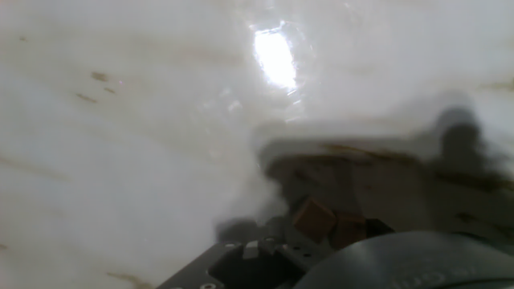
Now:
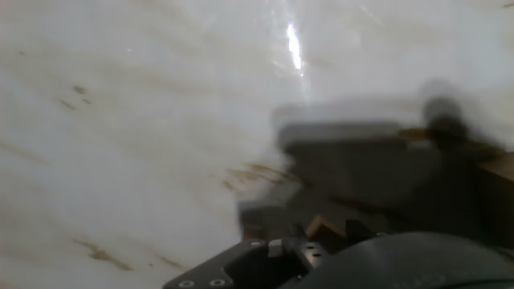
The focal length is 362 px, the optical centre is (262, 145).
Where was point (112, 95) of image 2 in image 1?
[141, 78]
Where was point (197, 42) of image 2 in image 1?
out of view
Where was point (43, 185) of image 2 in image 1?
[62, 203]
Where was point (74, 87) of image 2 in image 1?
[91, 75]
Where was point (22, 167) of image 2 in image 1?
[33, 184]
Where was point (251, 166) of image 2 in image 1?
[325, 147]
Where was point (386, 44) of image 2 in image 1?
out of view
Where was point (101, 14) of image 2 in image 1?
out of view
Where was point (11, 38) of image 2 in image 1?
[7, 23]
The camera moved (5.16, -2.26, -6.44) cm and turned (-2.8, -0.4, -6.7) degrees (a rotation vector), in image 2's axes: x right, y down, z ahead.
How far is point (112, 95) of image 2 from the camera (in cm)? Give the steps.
Match in image 1: (141, 78)
Lens distortion: small
With the camera's turn undone = (141, 78) rotated by (2.8, 0.4, 6.7) degrees = (152, 46)
Parallax in y = 46 - 95 = -49 px
Pixels from centre = 46 - 145 = -99 px
Depth = (focal length * move down - pixels from centre * move ahead) / parallax = (362 * (-2.26) - (-99) * (-6.44)) / (-49) = (-818.12 - 637.56) / (-49) = -1455.68 / (-49) = 29.7 cm
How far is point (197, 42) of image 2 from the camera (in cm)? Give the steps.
Match in image 1: out of view, so can't triangulate
Depth ≈ 28.7 cm
